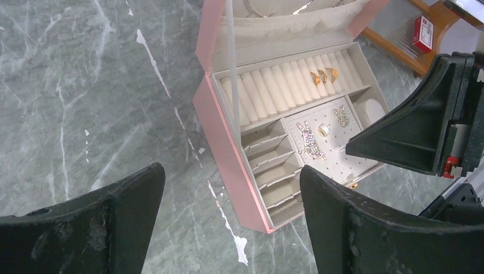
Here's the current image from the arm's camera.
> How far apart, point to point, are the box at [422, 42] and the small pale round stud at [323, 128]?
38 cm
